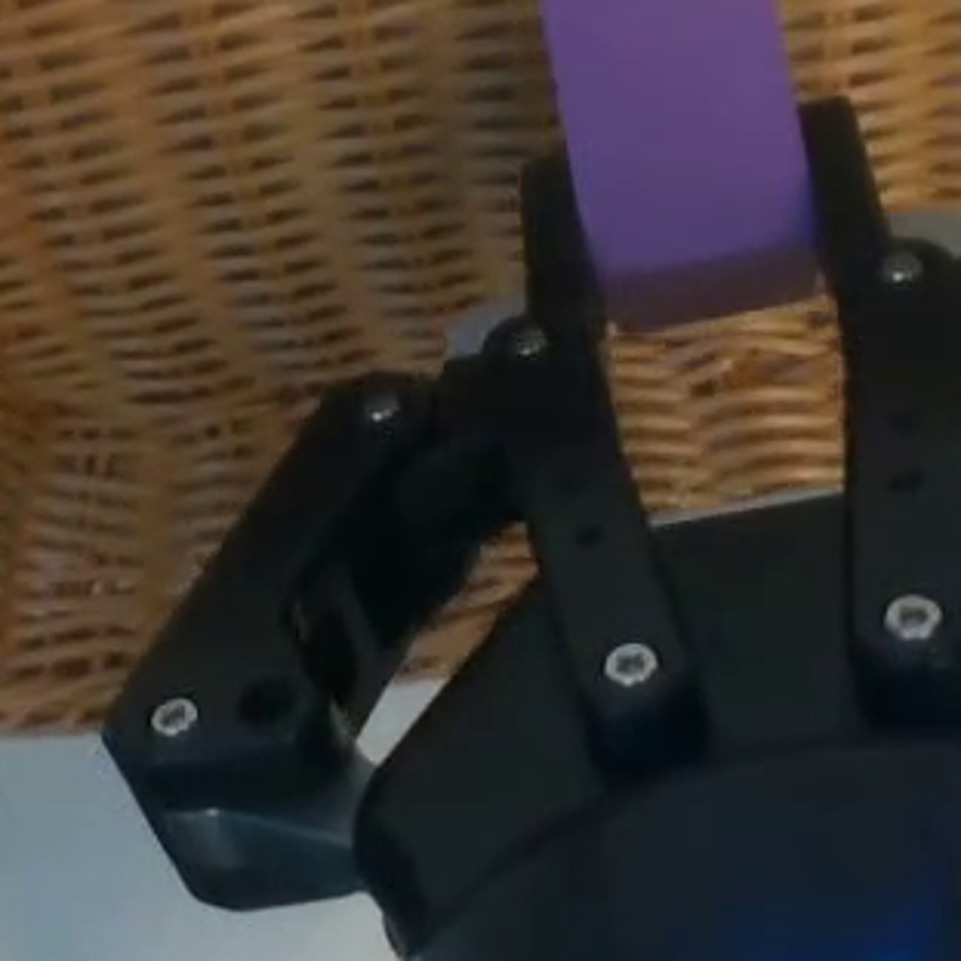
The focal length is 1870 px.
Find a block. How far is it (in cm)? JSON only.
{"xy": [673, 124], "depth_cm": 20.6}
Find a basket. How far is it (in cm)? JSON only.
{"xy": [50, 155], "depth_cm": 31.9}
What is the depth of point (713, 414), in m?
0.34
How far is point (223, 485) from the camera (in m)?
0.35
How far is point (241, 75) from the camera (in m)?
0.31
